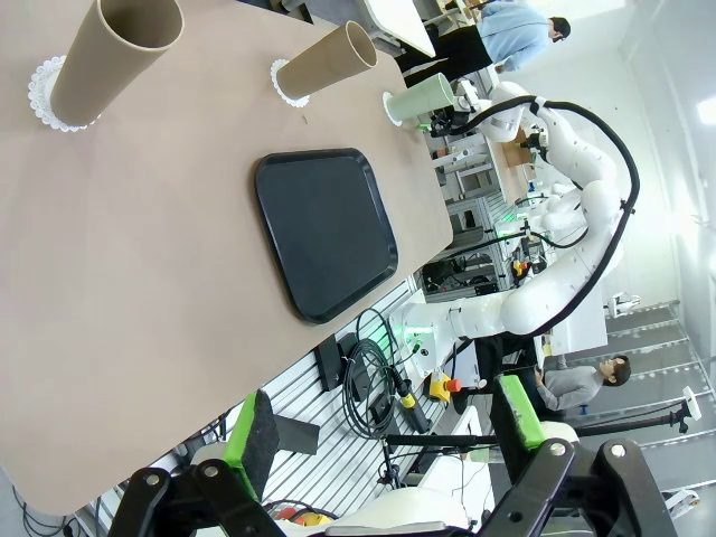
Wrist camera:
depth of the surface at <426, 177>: 43.3 in
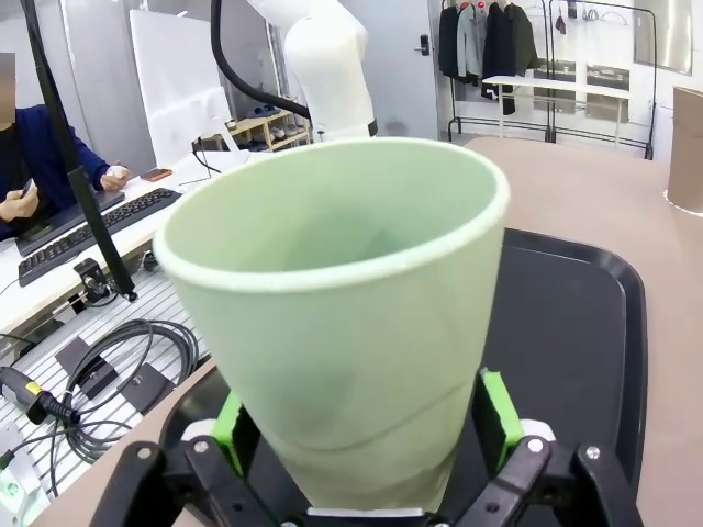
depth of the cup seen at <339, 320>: 2.4 in
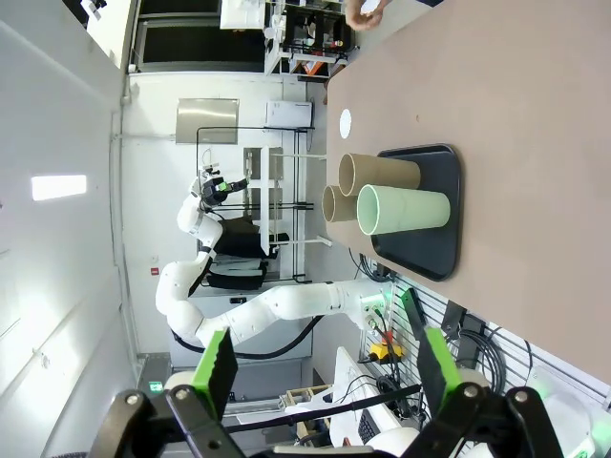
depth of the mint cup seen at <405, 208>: 22.1 in
